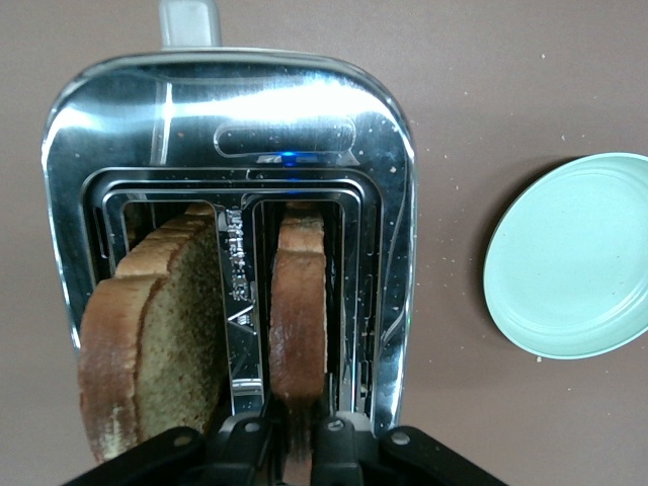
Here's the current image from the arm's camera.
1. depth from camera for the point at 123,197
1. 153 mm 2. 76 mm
1. 153 mm
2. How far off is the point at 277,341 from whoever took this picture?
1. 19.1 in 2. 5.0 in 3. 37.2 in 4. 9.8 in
2. 5.0 in
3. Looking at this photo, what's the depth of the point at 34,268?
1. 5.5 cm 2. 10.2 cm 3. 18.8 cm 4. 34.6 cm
4. 34.6 cm
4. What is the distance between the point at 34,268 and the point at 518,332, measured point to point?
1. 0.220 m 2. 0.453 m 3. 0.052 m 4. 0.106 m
2. 0.453 m
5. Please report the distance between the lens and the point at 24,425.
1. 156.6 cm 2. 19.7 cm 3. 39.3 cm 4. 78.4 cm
3. 39.3 cm
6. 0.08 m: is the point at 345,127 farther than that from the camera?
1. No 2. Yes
2. Yes
